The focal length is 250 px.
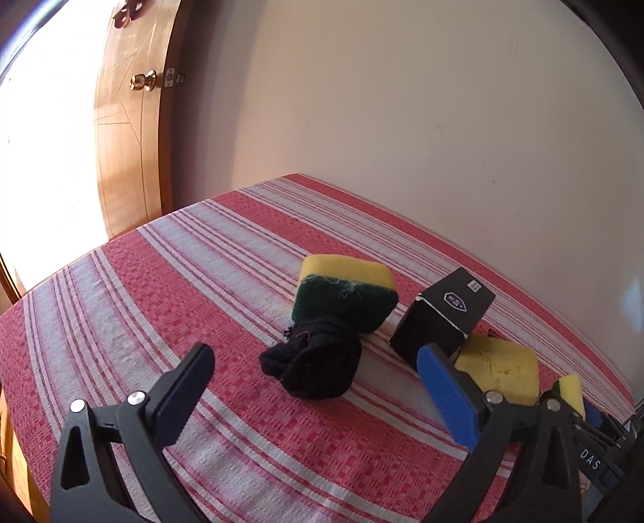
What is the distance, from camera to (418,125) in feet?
1.104

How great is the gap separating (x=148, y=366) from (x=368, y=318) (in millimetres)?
154

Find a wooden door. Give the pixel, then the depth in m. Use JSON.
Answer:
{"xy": [129, 141], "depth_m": 0.533}

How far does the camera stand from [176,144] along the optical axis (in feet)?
2.161

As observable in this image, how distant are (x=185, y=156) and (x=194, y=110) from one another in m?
0.165

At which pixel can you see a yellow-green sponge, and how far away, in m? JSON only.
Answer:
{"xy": [346, 296], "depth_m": 0.152}

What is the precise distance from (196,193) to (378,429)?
815 mm

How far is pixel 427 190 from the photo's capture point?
0.386 metres

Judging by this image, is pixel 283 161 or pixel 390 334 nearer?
pixel 390 334

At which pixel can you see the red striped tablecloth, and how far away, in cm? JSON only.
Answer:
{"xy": [161, 282], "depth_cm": 18.6}

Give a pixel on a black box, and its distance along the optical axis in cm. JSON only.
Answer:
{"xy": [443, 318], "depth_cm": 14.6}

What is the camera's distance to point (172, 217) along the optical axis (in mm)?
266

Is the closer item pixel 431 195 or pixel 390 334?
pixel 390 334

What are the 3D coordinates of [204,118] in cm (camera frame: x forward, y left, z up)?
(55.1, 31.8, 45.0)

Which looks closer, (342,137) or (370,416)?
(370,416)

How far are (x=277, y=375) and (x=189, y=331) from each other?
0.079 m

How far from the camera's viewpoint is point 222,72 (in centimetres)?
44.9

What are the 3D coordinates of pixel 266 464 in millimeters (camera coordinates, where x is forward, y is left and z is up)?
(103, 27, -102)

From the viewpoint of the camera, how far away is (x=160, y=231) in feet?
0.790

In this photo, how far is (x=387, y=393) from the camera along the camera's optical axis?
0.503 ft

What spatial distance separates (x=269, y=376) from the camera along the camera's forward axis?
5.83 inches

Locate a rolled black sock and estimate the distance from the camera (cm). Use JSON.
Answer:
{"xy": [314, 366], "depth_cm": 12.0}
